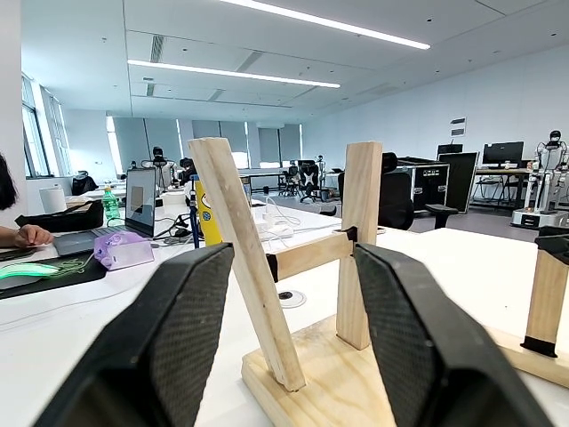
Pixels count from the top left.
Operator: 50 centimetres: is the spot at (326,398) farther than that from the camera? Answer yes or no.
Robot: no
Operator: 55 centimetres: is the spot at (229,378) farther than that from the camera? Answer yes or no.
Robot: no
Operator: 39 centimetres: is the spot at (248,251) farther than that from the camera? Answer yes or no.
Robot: no
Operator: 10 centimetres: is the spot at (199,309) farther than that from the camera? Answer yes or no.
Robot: no
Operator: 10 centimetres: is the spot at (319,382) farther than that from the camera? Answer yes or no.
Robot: yes
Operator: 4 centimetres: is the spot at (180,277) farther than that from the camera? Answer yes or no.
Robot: yes
